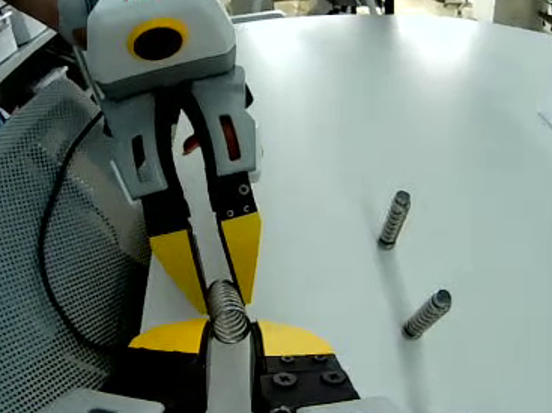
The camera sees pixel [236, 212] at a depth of 16.1 cm.
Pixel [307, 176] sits 32.0 cm from the camera.
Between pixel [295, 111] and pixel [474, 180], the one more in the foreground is pixel [474, 180].
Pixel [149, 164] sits 15.6 cm from the camera.
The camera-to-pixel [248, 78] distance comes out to 46.2 cm.
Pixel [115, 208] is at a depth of 28.8 cm.
